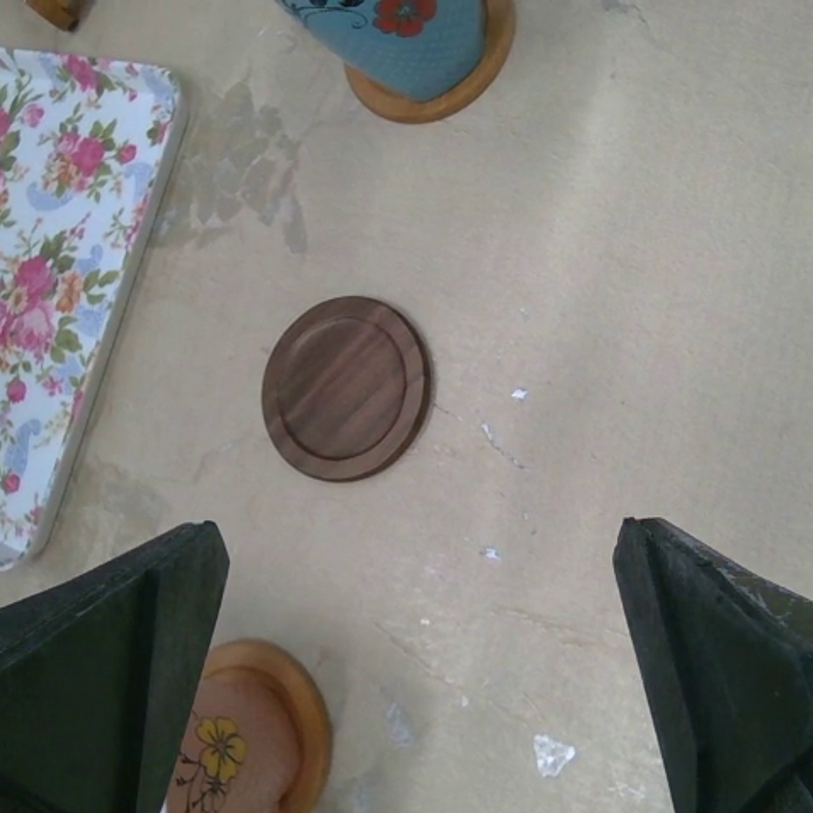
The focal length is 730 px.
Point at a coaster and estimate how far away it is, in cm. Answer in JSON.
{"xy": [347, 369], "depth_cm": 35.2}
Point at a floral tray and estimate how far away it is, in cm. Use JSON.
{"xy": [7, 255], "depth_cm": 44.7}
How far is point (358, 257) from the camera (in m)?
0.366
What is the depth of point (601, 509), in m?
0.308
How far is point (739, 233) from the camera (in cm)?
30.5
